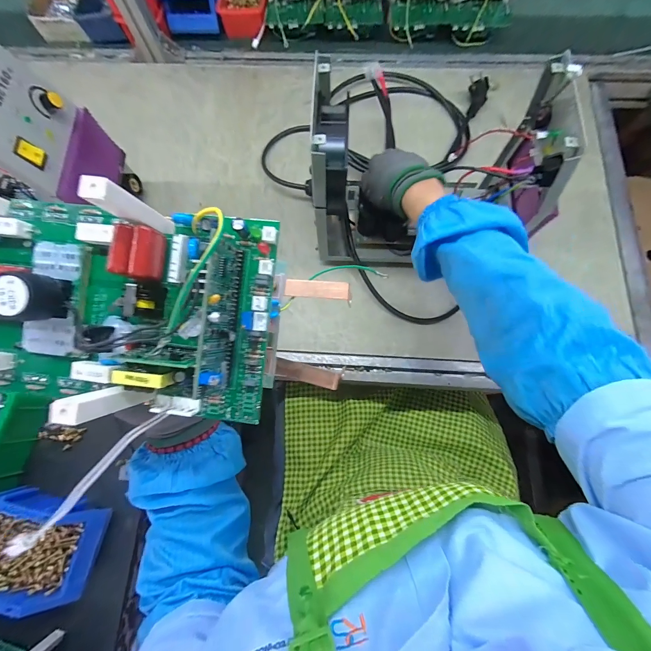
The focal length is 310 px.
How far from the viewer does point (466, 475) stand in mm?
531

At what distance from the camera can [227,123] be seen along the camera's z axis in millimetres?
605

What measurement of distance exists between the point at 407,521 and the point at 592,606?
0.112m

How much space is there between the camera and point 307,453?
539mm

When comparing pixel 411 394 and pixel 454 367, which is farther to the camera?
pixel 411 394

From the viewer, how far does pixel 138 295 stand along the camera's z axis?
0.535 feet

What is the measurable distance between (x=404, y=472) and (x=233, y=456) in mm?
272

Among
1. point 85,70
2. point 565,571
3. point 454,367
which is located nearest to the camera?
point 565,571

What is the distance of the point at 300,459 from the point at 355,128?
61.4 cm

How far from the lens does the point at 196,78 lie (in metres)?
0.636

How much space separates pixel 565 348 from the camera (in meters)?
0.233

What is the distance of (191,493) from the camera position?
296 millimetres

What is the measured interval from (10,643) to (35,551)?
0.106 m

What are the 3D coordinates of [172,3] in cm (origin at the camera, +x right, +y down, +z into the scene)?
(-30.7, -64.6, 61.8)

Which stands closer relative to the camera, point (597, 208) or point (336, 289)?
point (336, 289)

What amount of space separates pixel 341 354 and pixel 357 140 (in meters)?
0.400

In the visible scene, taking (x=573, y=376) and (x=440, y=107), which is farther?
(x=440, y=107)

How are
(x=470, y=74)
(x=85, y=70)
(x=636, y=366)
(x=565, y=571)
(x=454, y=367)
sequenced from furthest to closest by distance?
(x=85, y=70)
(x=470, y=74)
(x=454, y=367)
(x=636, y=366)
(x=565, y=571)

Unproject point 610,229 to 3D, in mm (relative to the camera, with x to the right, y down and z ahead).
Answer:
(493, -165, 531)

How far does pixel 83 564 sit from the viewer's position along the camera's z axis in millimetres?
396

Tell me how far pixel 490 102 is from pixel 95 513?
0.932m

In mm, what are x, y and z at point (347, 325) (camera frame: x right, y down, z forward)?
(37, 1, 507)

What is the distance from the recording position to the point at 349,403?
0.561m
